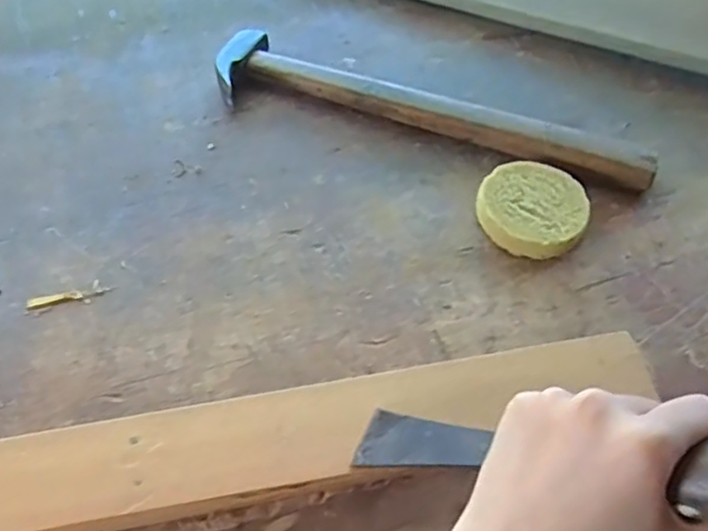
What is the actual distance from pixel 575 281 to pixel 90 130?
39.4 cm

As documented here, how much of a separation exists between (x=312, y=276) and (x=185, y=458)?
0.497 ft

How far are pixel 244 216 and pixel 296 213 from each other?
38 millimetres

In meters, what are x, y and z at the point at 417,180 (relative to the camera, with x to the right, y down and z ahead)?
(0.049, -0.065, 0.501)

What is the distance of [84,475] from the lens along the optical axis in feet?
1.169

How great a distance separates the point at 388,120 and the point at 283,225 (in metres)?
0.133

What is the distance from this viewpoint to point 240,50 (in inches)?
21.40

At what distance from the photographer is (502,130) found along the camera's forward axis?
50.0 cm

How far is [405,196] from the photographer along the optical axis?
0.491m

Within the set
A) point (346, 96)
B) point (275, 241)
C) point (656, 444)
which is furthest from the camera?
point (346, 96)

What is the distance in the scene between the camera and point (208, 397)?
16.01 inches

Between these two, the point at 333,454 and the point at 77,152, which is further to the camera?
the point at 77,152

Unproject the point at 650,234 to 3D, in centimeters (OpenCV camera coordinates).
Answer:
(21.4, -2.2, 46.9)

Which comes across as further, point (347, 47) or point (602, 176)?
point (347, 47)

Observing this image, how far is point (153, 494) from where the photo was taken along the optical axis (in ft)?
1.155

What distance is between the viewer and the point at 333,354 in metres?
0.423

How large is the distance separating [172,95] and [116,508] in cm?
34.1

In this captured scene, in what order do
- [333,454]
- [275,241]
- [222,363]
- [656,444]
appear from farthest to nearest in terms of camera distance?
[275,241] → [222,363] → [333,454] → [656,444]

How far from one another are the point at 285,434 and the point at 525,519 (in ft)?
0.526

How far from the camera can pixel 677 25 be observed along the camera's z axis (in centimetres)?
51.5

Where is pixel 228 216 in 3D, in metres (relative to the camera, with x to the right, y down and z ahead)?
(-0.093, -0.036, 0.479)

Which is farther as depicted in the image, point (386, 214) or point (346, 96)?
point (346, 96)

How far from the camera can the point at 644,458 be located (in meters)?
0.228
